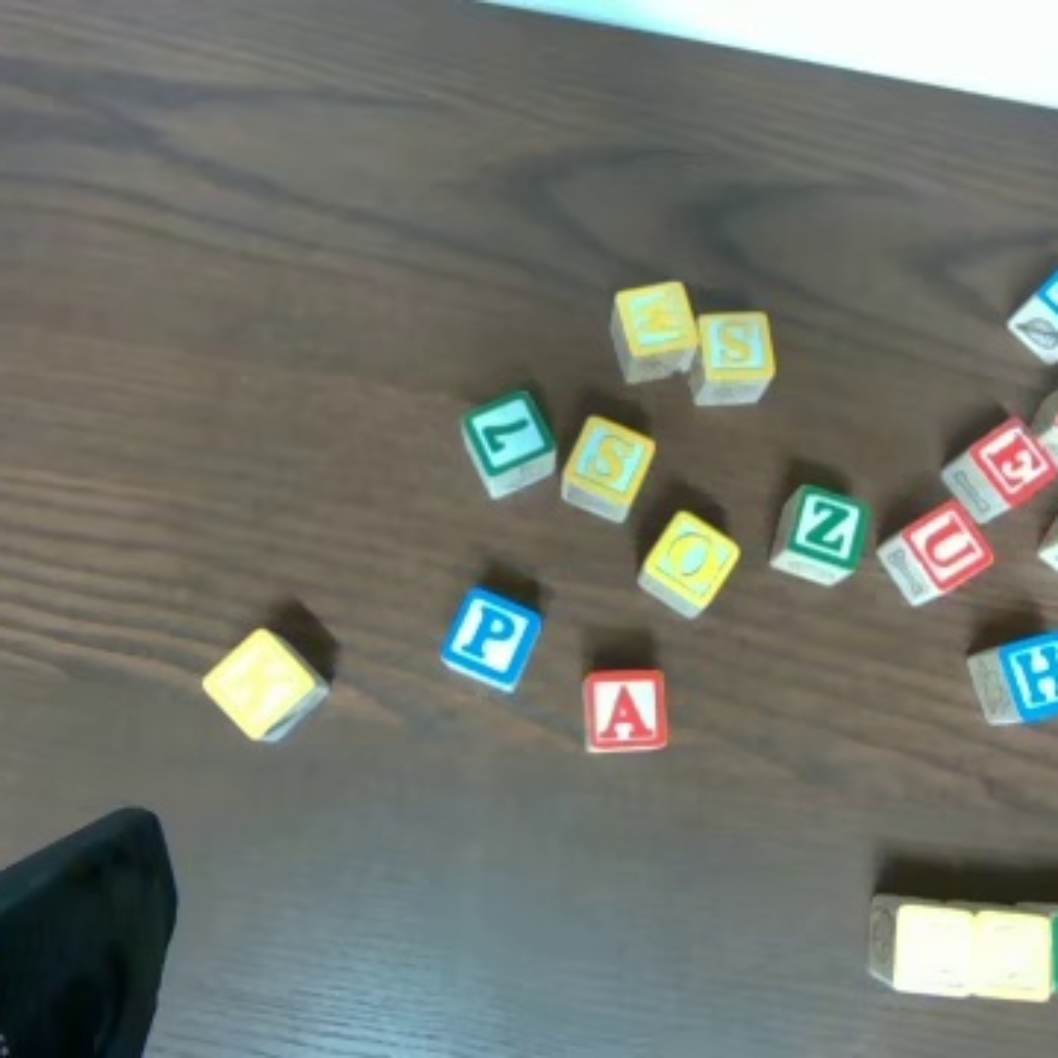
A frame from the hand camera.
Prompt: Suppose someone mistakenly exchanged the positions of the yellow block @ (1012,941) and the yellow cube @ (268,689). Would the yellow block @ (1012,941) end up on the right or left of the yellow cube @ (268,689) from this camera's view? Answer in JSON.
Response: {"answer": "left"}

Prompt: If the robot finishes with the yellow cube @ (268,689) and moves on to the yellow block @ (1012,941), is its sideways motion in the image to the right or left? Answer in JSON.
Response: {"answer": "right"}

